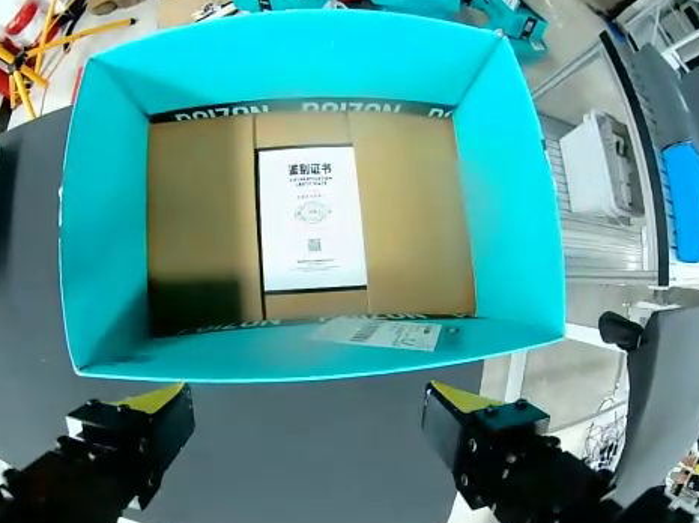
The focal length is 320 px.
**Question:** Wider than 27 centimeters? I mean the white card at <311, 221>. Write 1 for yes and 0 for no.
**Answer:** 0

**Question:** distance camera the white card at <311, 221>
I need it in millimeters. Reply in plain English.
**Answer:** The z-distance from the camera to the white card at <311, 221> is 348 millimeters.

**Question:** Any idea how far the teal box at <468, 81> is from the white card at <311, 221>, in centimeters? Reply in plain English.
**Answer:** Taking depth into account, the teal box at <468, 81> and the white card at <311, 221> are 24.4 centimeters apart.

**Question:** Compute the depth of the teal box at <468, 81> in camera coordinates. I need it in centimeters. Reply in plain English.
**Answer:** The camera sees the teal box at <468, 81> at a depth of 26.7 centimeters.

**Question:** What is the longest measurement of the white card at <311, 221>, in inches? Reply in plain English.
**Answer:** The longest side of the white card at <311, 221> is approximately 6.4 inches.

